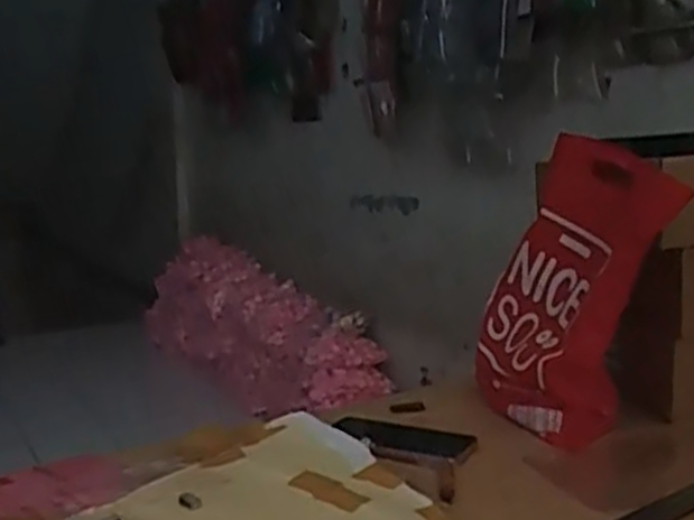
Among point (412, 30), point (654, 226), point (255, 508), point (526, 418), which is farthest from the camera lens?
point (412, 30)

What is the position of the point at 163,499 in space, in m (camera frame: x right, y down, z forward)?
(-0.164, 0.214, 0.768)

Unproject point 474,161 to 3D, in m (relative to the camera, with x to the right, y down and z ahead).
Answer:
(0.335, -0.257, 2.250)

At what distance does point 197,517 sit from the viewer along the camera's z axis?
2.415ft

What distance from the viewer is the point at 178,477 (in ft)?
2.670

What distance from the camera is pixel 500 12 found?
2088 millimetres

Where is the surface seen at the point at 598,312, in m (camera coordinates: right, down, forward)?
(0.261, 0.054, 0.890)

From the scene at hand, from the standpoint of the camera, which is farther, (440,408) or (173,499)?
(440,408)

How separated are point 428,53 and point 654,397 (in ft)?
5.415

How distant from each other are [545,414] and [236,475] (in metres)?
0.345

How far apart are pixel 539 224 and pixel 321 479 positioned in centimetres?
40.6

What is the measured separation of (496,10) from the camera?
6.855ft

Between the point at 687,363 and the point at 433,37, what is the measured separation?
161.3cm

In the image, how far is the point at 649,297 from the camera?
0.971 metres

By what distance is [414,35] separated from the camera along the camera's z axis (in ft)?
7.968

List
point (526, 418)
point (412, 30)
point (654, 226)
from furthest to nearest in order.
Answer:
point (412, 30) > point (526, 418) > point (654, 226)

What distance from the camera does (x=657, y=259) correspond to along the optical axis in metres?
0.939

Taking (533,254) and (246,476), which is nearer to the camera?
(246,476)

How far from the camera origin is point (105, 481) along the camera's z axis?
0.818 m

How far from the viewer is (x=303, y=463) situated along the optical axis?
824 mm

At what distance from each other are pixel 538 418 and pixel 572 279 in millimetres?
159

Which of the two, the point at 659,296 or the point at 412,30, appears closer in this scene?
the point at 659,296

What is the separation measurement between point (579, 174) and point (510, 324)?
0.193 meters
